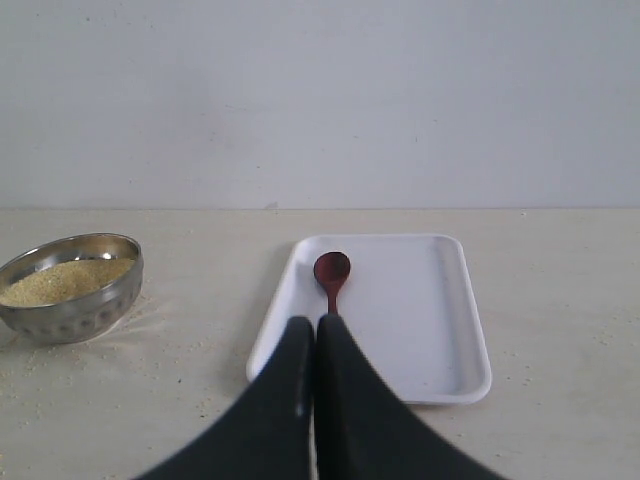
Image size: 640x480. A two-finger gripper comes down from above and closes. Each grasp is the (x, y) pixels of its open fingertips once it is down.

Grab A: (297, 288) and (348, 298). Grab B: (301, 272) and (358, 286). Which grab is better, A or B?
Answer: B

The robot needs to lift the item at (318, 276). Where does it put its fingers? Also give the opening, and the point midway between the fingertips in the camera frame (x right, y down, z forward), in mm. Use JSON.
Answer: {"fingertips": [[305, 273], [357, 282]], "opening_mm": 61, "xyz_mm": [14, 64, 537]}

